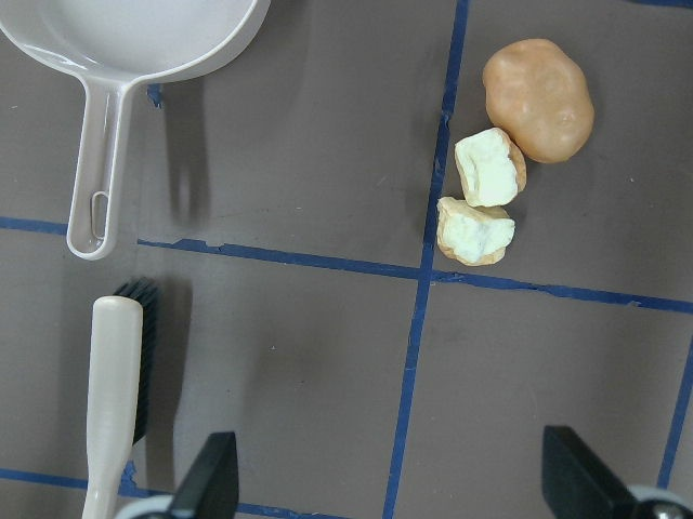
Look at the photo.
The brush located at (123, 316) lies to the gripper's left.
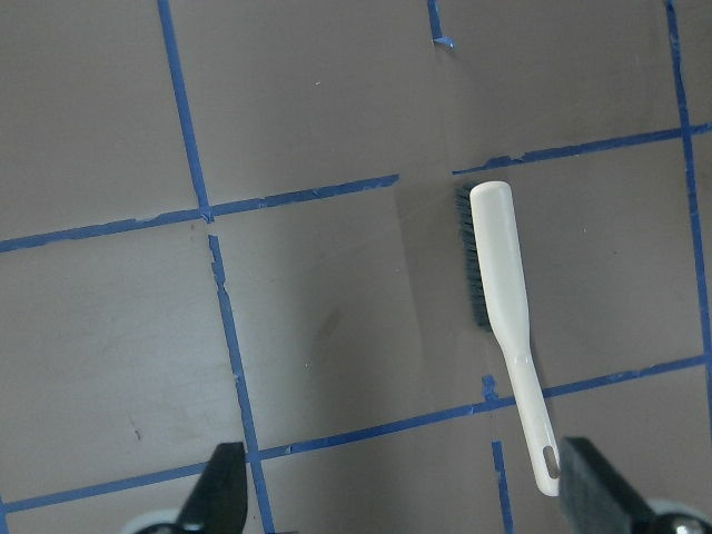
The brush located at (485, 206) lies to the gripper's right.
